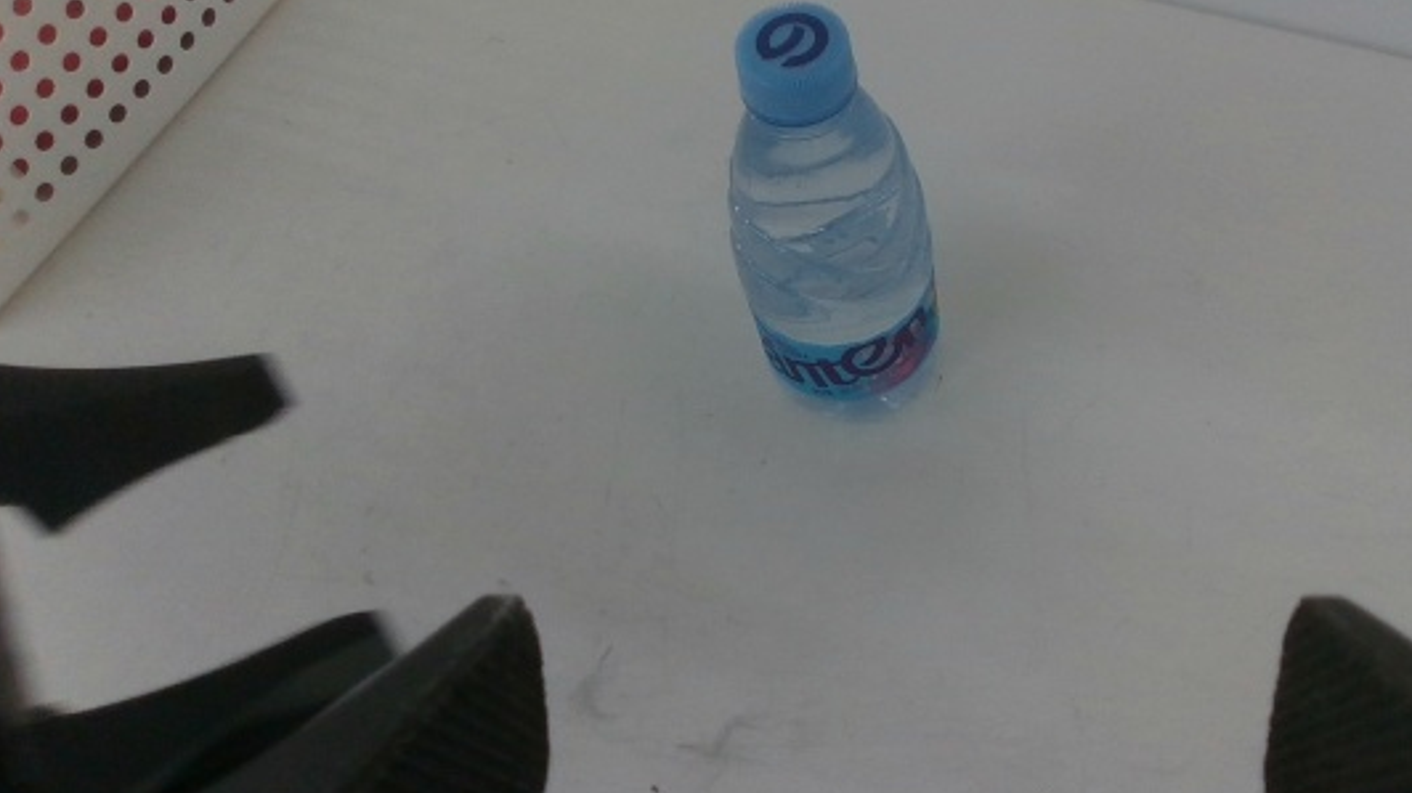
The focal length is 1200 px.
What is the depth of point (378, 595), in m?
0.422
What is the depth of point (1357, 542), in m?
0.402
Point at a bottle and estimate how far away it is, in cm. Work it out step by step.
Pixel: (834, 221)
Edge pixels: (731, 225), (917, 179)
Apparent size = √((917 − 731)² + (225 − 179)²) = 192 px
Real size ≈ 5.9 cm
Depth = focal length × real size / apparent size = 1200 × 5.9 / 192 = 36.9 cm
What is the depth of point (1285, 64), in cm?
51.2
